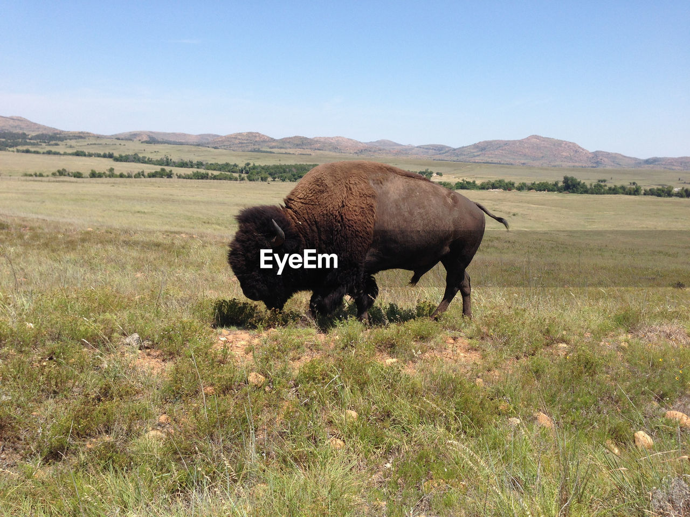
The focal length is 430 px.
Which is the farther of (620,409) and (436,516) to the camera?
(620,409)

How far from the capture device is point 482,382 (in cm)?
468

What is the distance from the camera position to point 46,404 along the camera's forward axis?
3.60m

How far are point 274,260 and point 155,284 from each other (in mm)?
3303

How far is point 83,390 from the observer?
3896mm

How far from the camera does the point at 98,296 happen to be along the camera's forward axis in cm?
590

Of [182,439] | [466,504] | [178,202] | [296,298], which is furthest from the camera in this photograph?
[178,202]

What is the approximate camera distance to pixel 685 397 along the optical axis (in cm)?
467

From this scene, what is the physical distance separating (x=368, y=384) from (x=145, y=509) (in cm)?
220

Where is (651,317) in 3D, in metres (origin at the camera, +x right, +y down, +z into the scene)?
(5.10, 0.98, 7.09)

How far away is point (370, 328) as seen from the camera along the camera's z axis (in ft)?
20.7

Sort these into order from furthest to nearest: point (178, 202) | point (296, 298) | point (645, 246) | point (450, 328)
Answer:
point (178, 202), point (645, 246), point (296, 298), point (450, 328)

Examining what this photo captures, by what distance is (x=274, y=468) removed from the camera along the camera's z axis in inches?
123

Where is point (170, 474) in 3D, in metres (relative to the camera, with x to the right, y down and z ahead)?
(-1.24, 1.53, 3.02)

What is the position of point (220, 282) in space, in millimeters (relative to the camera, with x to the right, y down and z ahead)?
(-2759, 533, 9477)

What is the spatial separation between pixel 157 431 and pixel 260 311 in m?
3.40

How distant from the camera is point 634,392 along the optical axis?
15.1 feet

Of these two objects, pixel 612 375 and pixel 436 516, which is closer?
pixel 436 516

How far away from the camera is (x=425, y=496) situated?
2936 mm

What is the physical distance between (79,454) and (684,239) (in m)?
45.7

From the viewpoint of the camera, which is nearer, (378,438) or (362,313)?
(378,438)

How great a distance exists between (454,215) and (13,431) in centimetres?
615

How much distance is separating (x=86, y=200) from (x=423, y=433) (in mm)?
46763
